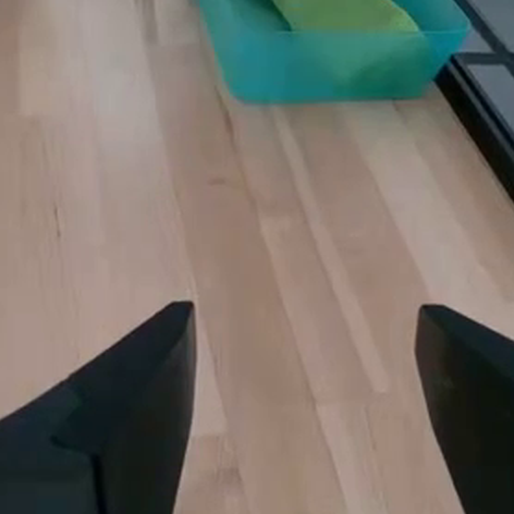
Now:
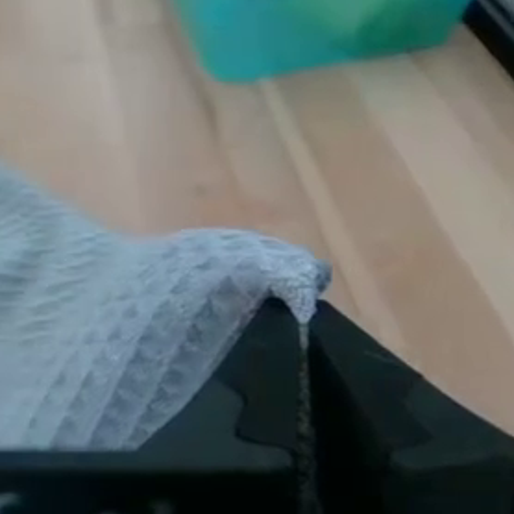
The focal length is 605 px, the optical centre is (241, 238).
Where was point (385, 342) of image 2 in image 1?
[349, 311]
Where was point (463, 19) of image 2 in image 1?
[435, 80]
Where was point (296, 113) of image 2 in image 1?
[297, 135]
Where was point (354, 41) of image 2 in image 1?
[349, 86]
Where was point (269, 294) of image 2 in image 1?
moved
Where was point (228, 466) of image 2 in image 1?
on the gripper
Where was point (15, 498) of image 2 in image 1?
on the gripper
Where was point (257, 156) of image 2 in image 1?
[264, 162]
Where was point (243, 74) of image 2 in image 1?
[258, 98]
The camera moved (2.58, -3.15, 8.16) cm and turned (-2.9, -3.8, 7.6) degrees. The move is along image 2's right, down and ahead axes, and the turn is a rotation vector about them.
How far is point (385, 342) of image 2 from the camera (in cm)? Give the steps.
In image 1: (349, 311)
Lens distortion: small
Without the rotation = (349, 311) rotated by (2.9, 3.8, -7.6) degrees = (397, 263)
Disparity in y = 263 − 342 = -79 px
Pixels from centre = 263 − 238 = 25 px
Depth = (focal length × move down − pixels from centre × move ahead) ÷ disparity = (605 × (-3.15) − 25 × 8.16) ÷ (-79) = (-1905.75 − 204) ÷ (-79) = -2109.75 ÷ (-79) = 26.7 cm
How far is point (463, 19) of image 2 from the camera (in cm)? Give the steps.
In image 1: (435, 80)
Lens distortion: small
Without the rotation = (435, 80) rotated by (2.9, 3.8, -7.6) degrees = (458, 15)
Disparity in x = 458 − 463 = -5 px, too small to triangulate
Depth by eye ≈ 40.8 cm
